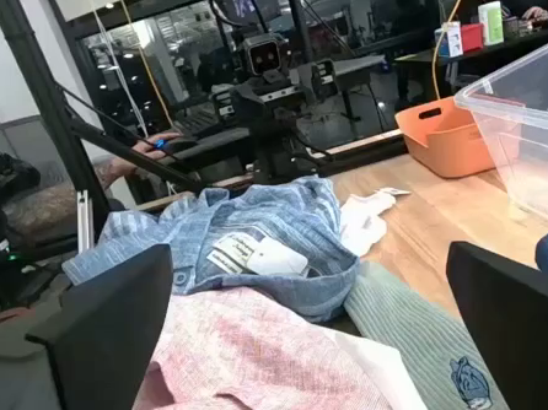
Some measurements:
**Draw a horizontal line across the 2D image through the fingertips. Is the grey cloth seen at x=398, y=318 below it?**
Yes.

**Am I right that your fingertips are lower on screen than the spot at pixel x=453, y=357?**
No.

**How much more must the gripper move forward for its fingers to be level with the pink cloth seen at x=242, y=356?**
10.0 cm.

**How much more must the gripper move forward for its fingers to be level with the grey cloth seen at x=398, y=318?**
19.4 cm.

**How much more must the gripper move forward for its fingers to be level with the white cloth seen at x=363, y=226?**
37.2 cm.

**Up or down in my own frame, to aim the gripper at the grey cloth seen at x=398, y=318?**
Down.

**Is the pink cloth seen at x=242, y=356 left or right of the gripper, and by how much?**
Left 3.4 cm.

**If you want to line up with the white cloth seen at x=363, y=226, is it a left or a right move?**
Right.

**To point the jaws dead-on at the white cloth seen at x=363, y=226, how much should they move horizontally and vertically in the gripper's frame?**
Right 9.6 cm and down 17.2 cm.

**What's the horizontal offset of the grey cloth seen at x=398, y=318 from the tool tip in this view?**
Right 9.4 cm.

